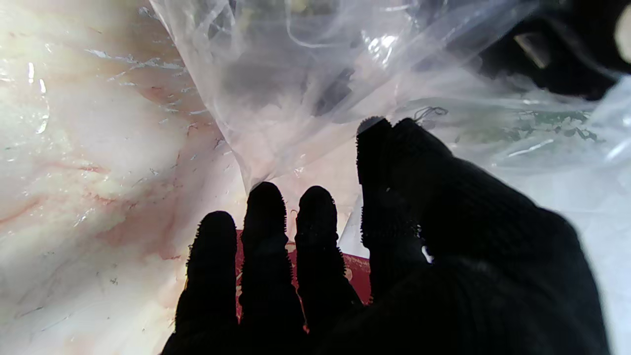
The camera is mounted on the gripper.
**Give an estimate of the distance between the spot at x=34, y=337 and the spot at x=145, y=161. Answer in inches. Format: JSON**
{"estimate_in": 4.9}

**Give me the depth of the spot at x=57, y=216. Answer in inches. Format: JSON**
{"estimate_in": 6.5}

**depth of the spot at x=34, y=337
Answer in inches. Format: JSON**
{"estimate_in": 6.3}

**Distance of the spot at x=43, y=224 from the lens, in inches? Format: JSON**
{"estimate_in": 6.3}

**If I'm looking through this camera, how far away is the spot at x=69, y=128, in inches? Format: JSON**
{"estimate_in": 6.6}

